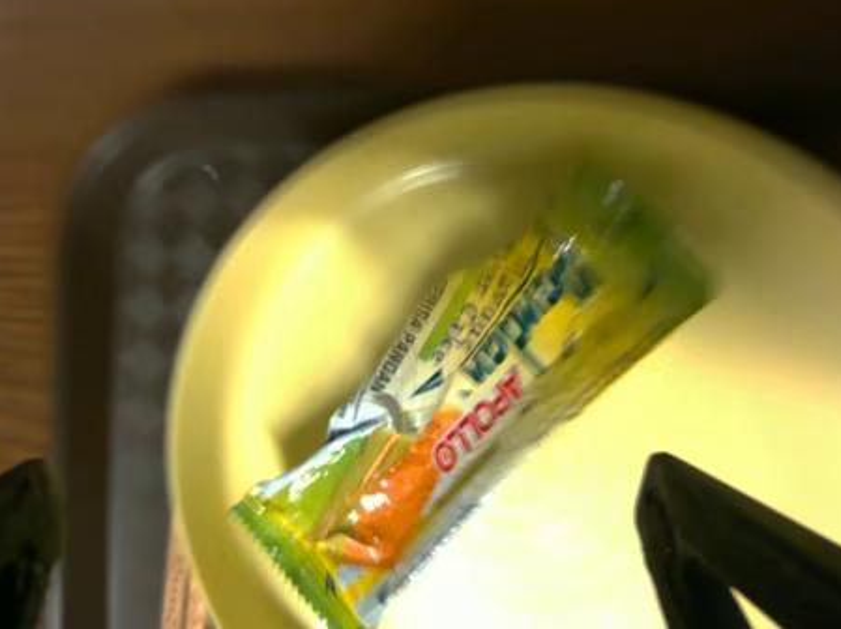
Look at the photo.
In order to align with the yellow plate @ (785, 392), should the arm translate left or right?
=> right
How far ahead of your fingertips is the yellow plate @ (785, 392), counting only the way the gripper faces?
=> 4.1 cm
